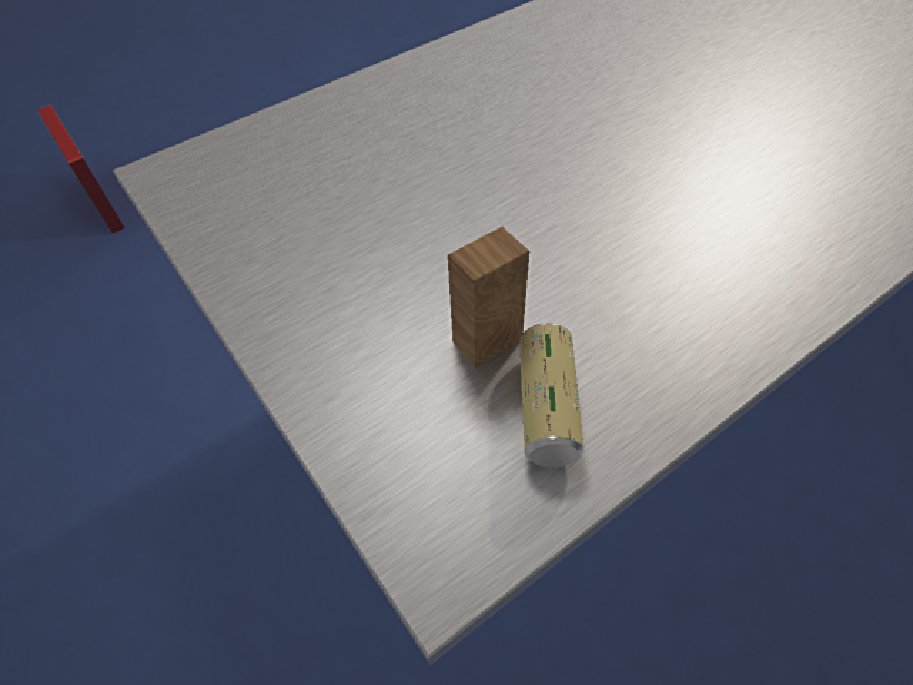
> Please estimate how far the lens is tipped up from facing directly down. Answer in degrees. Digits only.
37
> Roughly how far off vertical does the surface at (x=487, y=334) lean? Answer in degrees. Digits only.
0
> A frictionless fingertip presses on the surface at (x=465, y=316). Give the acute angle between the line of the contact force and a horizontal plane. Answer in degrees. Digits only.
0
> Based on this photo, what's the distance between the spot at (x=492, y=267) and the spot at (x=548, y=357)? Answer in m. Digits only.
0.104
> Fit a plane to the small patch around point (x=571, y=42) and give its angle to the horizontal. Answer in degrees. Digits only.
0
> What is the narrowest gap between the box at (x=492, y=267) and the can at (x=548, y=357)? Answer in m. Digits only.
0.012
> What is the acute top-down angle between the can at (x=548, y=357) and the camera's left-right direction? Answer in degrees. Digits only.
89
